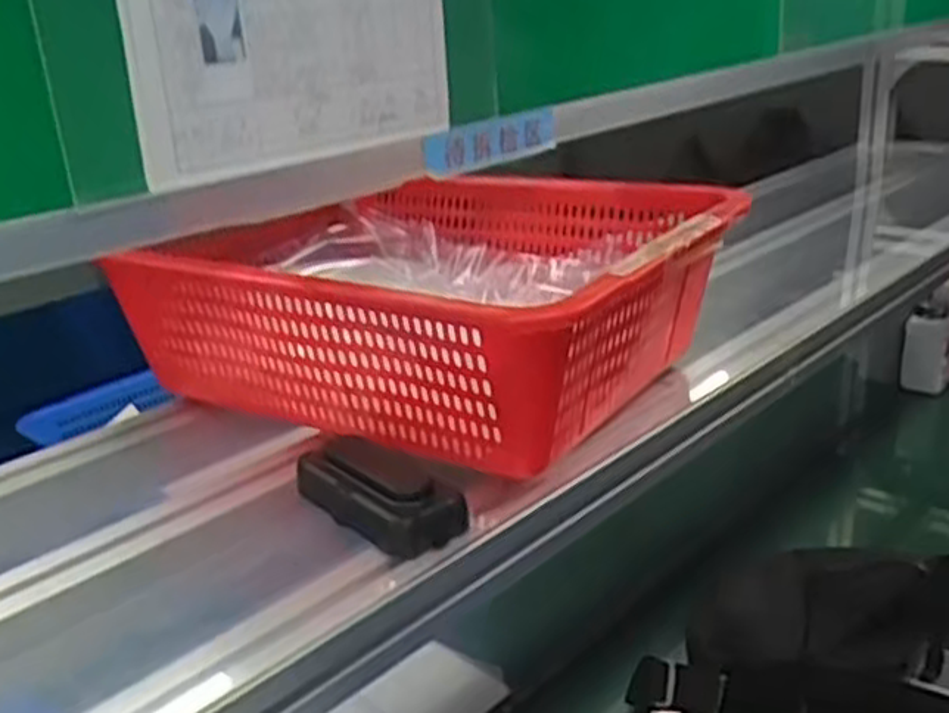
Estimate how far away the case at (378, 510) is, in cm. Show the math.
Endpoints: (296, 483), (467, 529)
Real size ≈ 9.6 cm
Size in pixels = √((467 - 296)² + (529 - 483)²) = 177 px
Focal length ≈ 1000 px
Distance = focal length × real size / size in pixels = 1000 × 9.6 / 177 = 54.2 cm
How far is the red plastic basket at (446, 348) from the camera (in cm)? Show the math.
Endpoints: (101, 267), (705, 296)
Real size ≈ 41.2 cm
Size in pixels = √((705 - 101)² + (296 - 267)²) = 605 px
Distance = focal length × real size / size in pixels = 1000 × 41.2 / 605 = 68.1 cm
